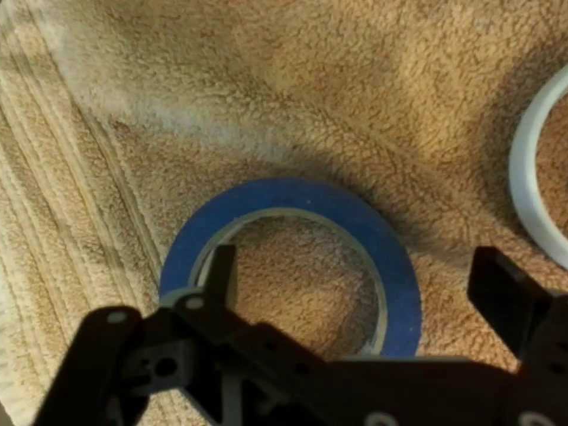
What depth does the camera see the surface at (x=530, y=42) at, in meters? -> The surface at (x=530, y=42) sits about 0.18 meters away.
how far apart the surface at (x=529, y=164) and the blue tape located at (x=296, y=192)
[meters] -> approx 0.08 meters
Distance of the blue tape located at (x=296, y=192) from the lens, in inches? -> About 7 inches from the camera.
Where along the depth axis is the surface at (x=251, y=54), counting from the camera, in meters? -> Roughly 0.20 meters.
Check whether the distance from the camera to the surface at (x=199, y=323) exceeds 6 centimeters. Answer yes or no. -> yes
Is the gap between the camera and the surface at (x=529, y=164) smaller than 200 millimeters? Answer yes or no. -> yes
